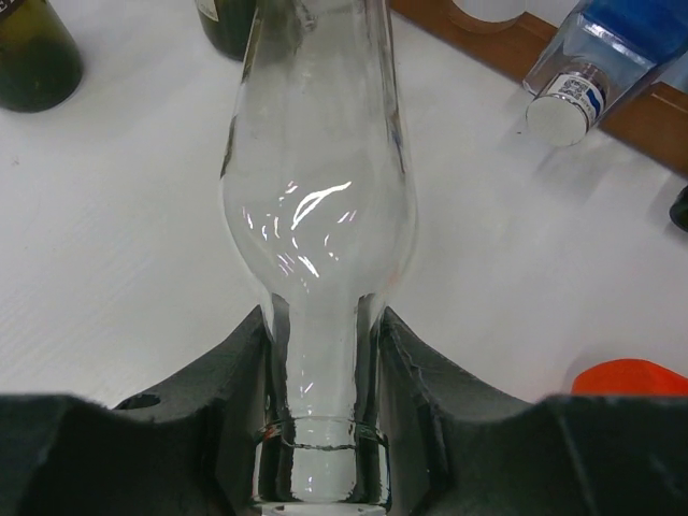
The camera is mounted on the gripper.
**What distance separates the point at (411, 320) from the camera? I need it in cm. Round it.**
27 cm.

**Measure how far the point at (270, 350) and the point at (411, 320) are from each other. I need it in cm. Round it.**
16 cm.

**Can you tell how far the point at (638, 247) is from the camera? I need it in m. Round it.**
0.29 m.

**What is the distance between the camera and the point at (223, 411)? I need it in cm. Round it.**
7 cm.

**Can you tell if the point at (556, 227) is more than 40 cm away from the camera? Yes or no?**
No.

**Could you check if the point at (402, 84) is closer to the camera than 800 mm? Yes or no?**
Yes.

